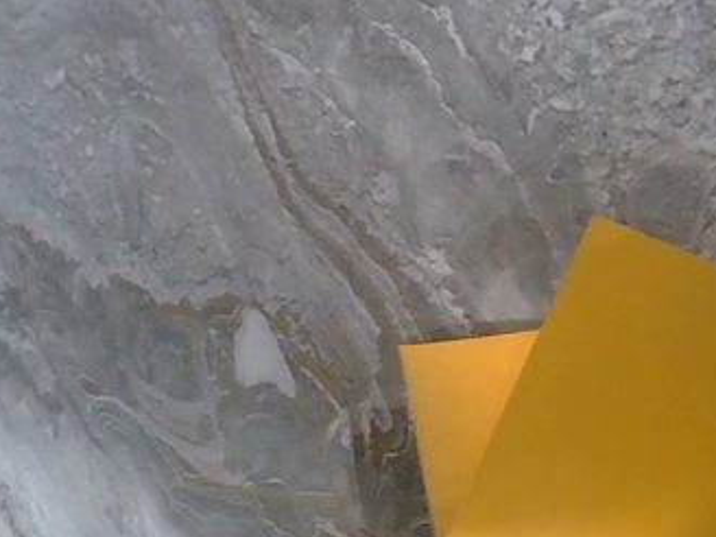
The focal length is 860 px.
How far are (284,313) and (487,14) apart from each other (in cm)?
7.3

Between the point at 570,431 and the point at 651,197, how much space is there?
0.030 meters

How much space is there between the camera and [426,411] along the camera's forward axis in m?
0.136

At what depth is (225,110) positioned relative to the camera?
0.559 ft

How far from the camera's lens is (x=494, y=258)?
0.122 meters

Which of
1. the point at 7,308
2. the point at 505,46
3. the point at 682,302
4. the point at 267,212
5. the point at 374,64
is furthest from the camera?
the point at 7,308

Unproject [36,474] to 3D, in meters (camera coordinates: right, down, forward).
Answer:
(-0.112, 0.073, 0.303)

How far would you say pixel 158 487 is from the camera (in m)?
0.225

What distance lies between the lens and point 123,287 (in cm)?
22.1

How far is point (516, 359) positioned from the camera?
119 millimetres

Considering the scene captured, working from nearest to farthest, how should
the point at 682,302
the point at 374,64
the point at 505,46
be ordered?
the point at 682,302
the point at 505,46
the point at 374,64

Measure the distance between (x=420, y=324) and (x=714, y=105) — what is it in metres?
0.059

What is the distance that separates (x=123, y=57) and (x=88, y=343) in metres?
0.086

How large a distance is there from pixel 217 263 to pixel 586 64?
0.328ft

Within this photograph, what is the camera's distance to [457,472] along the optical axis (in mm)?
131

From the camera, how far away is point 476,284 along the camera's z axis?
0.411ft

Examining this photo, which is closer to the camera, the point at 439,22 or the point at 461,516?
the point at 461,516

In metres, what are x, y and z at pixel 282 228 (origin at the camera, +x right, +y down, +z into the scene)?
(-0.014, -0.007, 0.162)

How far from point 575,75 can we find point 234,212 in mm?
86

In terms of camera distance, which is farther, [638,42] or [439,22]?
[439,22]

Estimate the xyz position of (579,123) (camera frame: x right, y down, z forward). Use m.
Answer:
(0.028, -0.018, 0.107)

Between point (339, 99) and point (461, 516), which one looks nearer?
point (461, 516)

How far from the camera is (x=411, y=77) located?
0.130 meters
